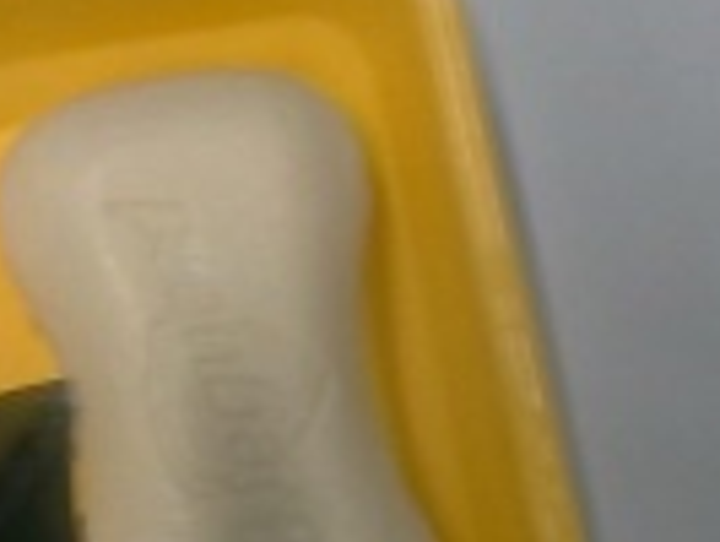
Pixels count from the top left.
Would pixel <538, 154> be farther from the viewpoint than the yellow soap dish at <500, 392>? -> Yep
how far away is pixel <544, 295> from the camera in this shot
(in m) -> The depth is 0.201 meters.
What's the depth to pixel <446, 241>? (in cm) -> Somewhere near 16.9 centimeters.
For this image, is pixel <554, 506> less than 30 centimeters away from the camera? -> Yep
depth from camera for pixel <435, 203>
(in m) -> The depth is 0.170 meters.
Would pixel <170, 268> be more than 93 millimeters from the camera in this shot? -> Yep
